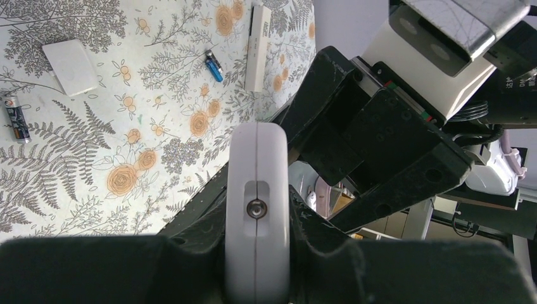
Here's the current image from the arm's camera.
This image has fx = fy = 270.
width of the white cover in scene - 36 mm
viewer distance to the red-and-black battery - 236 mm
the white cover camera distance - 264 mm
